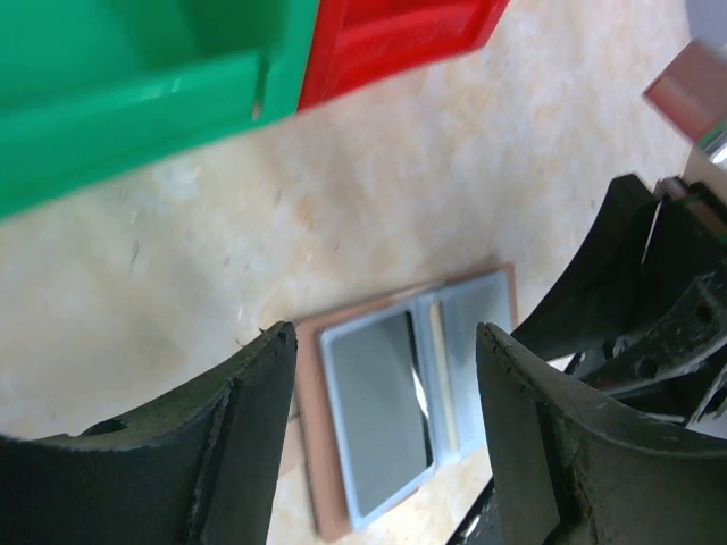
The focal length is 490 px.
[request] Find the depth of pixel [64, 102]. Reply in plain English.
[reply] About 12.2 centimetres.
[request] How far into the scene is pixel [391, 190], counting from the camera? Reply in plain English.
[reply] About 24.6 centimetres from the camera.
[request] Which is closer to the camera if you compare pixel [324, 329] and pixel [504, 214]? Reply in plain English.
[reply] Pixel [324, 329] is closer.
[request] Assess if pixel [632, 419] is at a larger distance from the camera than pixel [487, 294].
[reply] No
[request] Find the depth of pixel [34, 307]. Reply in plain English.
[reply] I'd say 15.6 centimetres.
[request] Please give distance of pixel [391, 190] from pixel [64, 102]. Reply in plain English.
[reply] approx 15.1 centimetres
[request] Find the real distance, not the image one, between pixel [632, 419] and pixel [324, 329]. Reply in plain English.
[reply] About 15.6 centimetres apart.
